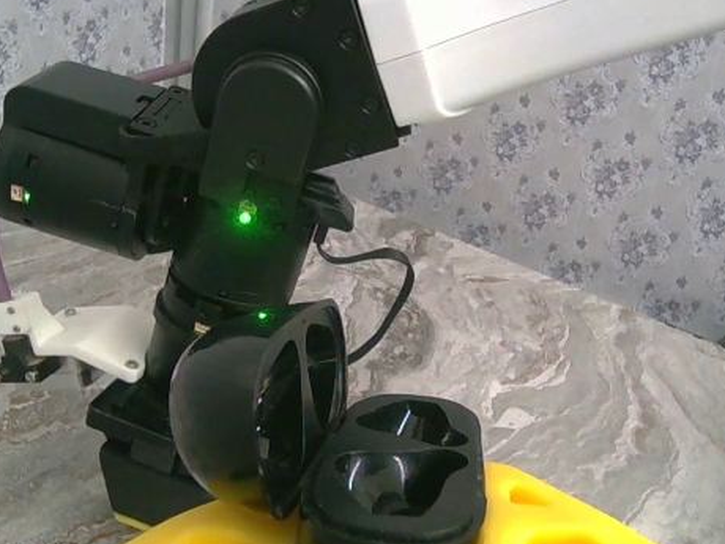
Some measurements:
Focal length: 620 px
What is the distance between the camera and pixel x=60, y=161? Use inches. 8.8
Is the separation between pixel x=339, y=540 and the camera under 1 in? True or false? False.
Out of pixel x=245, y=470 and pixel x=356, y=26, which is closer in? pixel x=245, y=470
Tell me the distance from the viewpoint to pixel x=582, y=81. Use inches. 25.4
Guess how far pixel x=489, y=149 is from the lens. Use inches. 28.1
